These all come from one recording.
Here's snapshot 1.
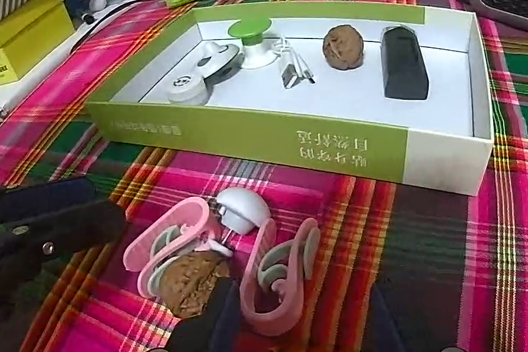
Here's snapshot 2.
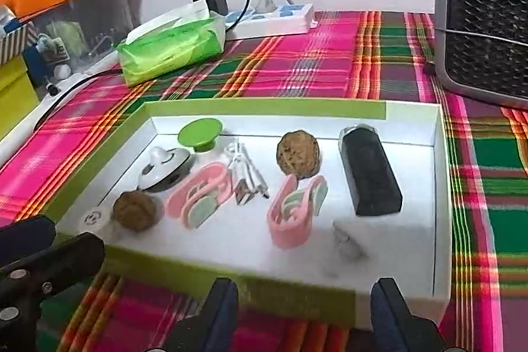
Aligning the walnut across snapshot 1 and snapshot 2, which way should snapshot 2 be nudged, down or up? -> up
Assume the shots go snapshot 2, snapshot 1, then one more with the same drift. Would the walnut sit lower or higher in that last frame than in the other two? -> higher
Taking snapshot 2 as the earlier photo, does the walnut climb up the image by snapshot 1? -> yes
